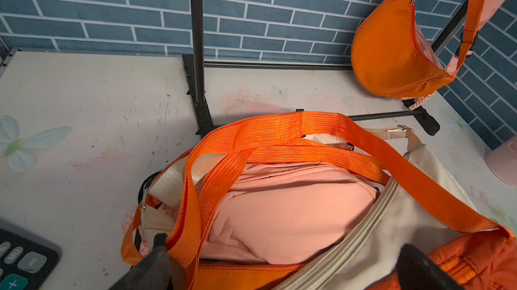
Input: From the orange strap at pixel (243, 138), is the gripper toward the right or left edge of the image?
Output: Right
Input: Which lateral side of the calculator at pixel (7, 259), as seen in the photo, are the fingertips on?
Output: Right
Input: In the image, to move the calculator at pixel (7, 259) to the orange strap at pixel (243, 138), is the direction down or up?
Output: Up
